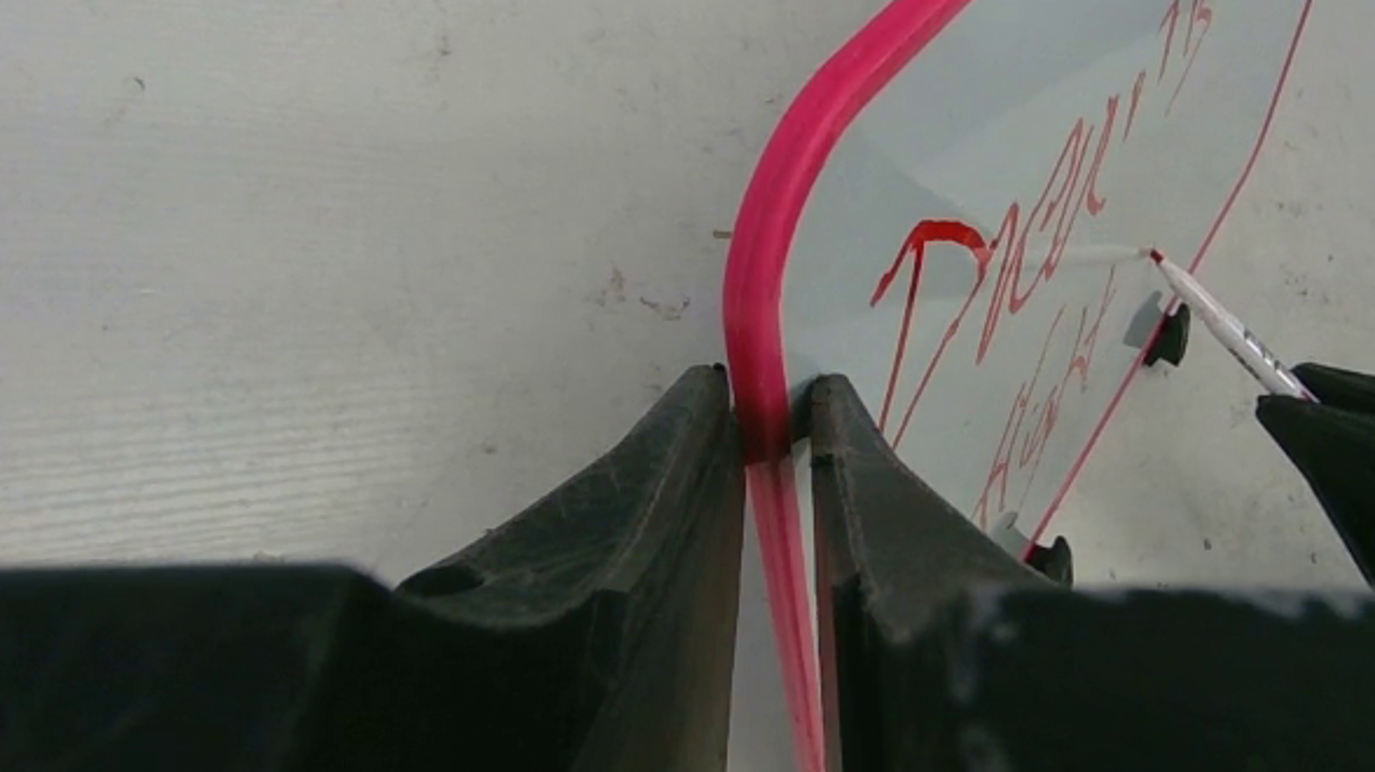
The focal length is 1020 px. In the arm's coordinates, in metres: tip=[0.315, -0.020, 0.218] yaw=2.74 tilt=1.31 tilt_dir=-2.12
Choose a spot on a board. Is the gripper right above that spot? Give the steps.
Board: pixel (1013, 141)
Where the gripper would land: (466, 546)
Offset right in the image ≈ 0.042 m
Offset up in the image ≈ 0.049 m
Image right, in the arm's axes = (cos(yaw), sin(yaw)) = (cos(2.74), sin(2.74)) = (-0.920, 0.391)
Image up, in the arm's axes = (-sin(yaw), cos(yaw)) = (-0.391, -0.920)
Move = offset right × image right + offset up × image up = 0.042 × (-0.920, 0.391) + 0.049 × (-0.391, -0.920) = (-0.058, -0.029) m
New position = tip + move = (0.315, -0.020) + (-0.058, -0.029) = (0.257, -0.049) m
Length of the move = √((-0.058)² + (-0.029)²) = 0.065 m
Lined up (within 0.02 m)? 0.065 ≥ 0.02, so no
